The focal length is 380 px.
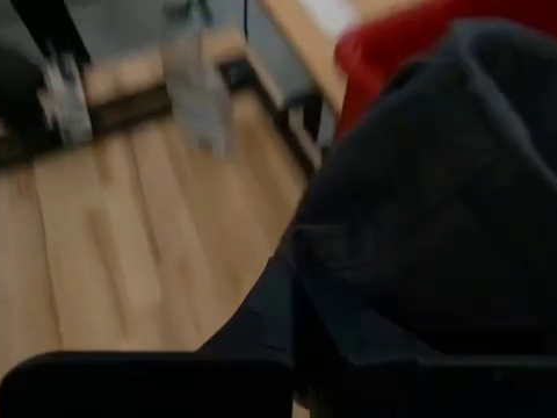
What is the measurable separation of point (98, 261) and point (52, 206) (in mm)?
130

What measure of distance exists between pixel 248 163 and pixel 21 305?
0.378m

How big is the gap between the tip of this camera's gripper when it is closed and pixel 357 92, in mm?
303

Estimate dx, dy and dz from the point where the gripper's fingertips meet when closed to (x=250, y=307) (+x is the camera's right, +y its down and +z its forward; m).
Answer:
(-0.008, 0.000, -0.035)

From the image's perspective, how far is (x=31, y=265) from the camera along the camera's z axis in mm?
502

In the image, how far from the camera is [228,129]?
21.64 inches

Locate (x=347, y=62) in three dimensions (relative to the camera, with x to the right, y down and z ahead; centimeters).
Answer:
(6.6, -14.2, 37.2)

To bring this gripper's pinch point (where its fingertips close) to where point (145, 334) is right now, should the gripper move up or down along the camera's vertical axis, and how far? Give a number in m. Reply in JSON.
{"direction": "down", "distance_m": 0.139}

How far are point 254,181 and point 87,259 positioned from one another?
0.266m

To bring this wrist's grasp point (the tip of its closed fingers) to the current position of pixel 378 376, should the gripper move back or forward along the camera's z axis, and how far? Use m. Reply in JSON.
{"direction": "back", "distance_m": 0.061}

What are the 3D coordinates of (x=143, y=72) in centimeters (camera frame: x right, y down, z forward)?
(-25.0, -25.2, 67.9)

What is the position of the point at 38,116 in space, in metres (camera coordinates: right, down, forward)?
(-0.362, -0.139, 0.540)

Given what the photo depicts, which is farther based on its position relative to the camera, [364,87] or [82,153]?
[82,153]

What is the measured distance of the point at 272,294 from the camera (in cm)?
8.1

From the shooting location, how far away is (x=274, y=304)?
0.249 feet

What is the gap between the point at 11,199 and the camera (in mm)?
555

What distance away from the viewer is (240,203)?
0.560 meters

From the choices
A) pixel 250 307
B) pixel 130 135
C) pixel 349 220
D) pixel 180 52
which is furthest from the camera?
pixel 130 135

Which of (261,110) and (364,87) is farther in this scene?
(261,110)

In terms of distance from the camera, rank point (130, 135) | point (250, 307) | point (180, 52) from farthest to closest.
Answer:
point (130, 135) > point (180, 52) > point (250, 307)

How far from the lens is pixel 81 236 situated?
526 millimetres

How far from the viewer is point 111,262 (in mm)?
506

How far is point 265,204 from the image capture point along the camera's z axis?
56.0 cm

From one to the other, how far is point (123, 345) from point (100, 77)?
0.485 m

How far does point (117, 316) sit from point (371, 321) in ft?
1.556

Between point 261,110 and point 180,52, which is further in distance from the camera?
point 261,110

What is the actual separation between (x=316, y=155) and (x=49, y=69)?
1.378ft
